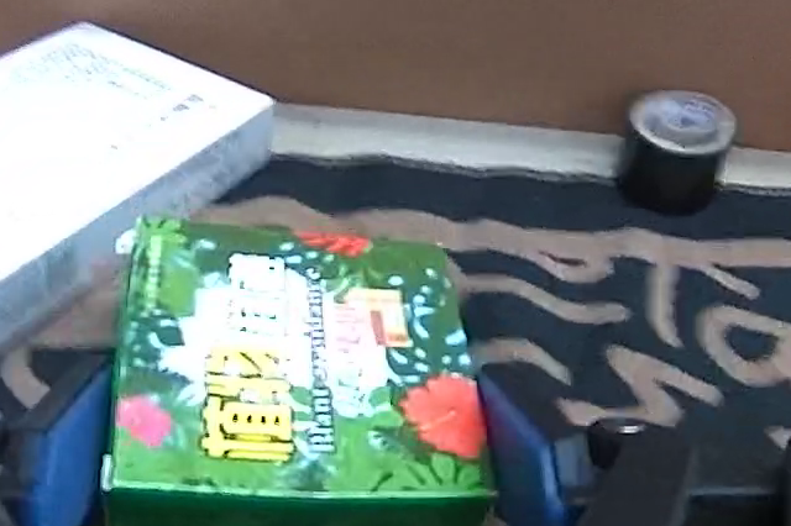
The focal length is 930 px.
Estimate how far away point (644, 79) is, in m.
0.260
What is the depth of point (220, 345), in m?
0.141
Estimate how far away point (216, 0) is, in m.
0.252
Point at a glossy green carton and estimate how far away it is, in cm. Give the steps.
Position in the image: (294, 390)
Edge pixels: (112, 382), (478, 407)
Size in the image = sqrt((478 - 112)**2 + (407 - 382)**2) = 367 px
True size ~ 5.6 cm
Distance = focal length * true size / size in the image = 930 * 5.6 / 367 = 14.2 cm
